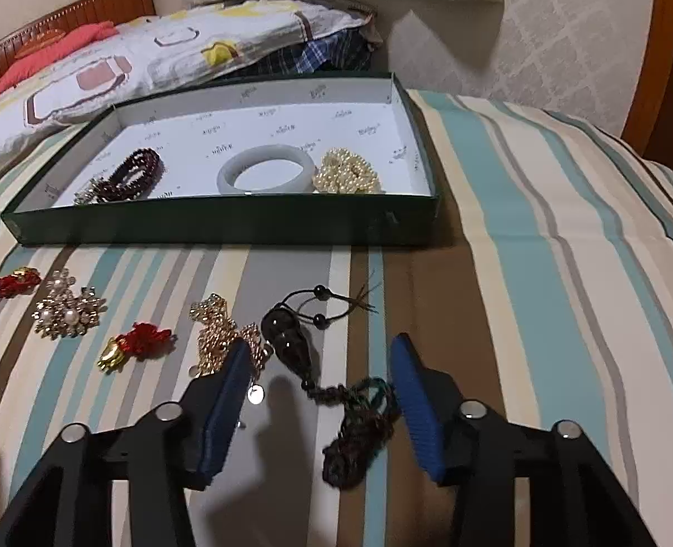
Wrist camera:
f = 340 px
Input: Roughly how far is the green tray at (219,220) from the dark pendant at (288,334) in the actual scene (mm)? Reply in plain English.
Output: I'd say 78 mm.
Input: Check: the dark pendant at (288,334) nearer than 300 mm to camera?
Output: Yes
Input: Give me the difference in range between the surface at (377,44) and the surface at (133,103), the first being farther. Give it in mm. Reply in plain English.
Output: I'd say 515 mm.
Input: camera to the surface at (54,103) distance pls
Give it in mm. Reply in plain English.
Output: 451 mm.
